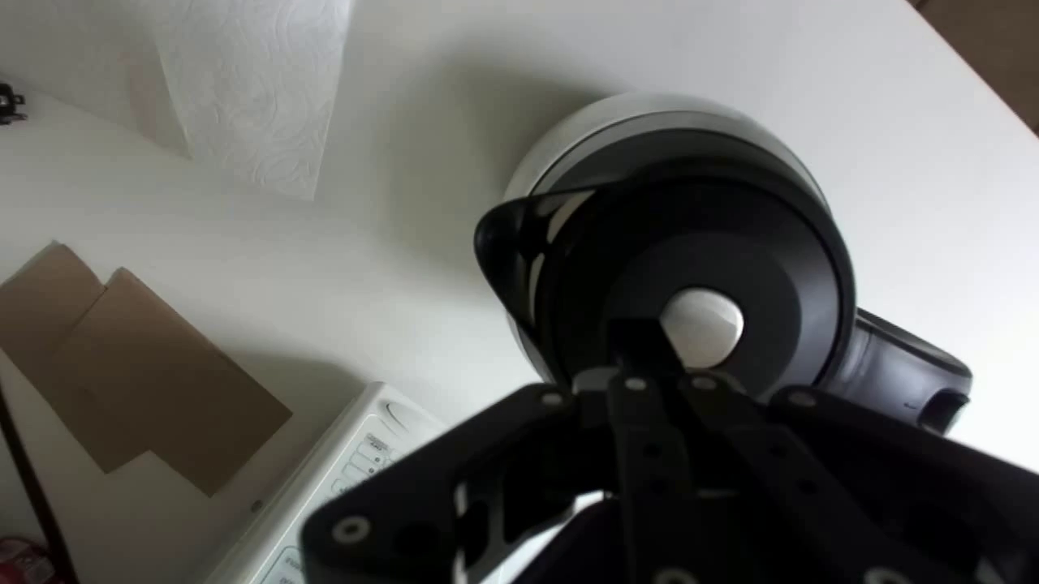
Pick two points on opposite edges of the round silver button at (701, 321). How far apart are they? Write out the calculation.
Real size ≈ 2.6 cm
Edges: (684, 290), (724, 360)
Apparent size = √((724 − 684)² + (360 − 290)²) = 81 px
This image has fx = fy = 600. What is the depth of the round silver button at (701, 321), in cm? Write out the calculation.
Distance from the camera = focal length × real size / apparent size = 600 × 2.6 / 81 = 19.3 cm
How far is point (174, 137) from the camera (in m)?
0.41
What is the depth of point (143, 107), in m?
0.40
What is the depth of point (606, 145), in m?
0.21
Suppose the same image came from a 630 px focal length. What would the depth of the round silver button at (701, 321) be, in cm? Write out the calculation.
Distance from the camera = focal length × real size / apparent size = 630 × 2.6 / 81 = 20.2 cm
